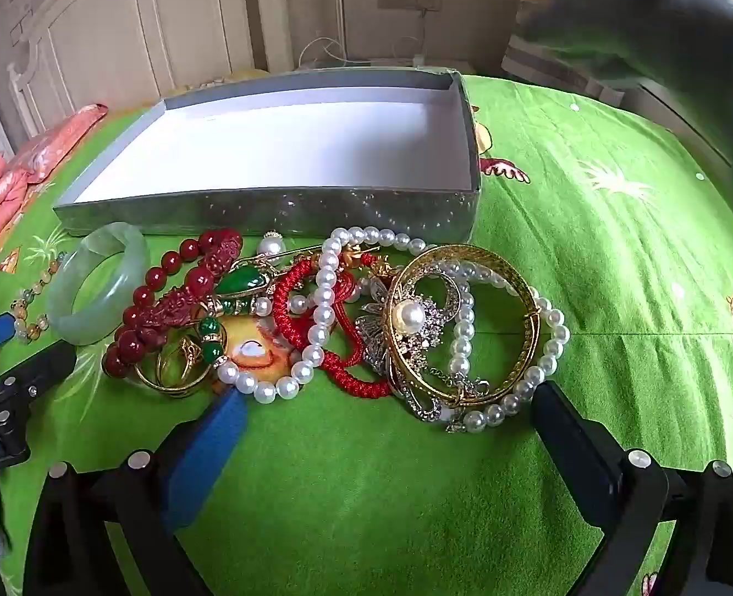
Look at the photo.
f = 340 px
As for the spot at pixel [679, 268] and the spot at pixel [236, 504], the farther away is the spot at pixel [679, 268].
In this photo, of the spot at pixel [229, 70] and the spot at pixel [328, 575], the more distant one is the spot at pixel [229, 70].
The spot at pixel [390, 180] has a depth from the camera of 18.4 cm.
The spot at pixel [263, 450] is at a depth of 10.6 cm.
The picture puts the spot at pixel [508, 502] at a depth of 8.9 cm.
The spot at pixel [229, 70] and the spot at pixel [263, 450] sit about 114.2 cm from each other.
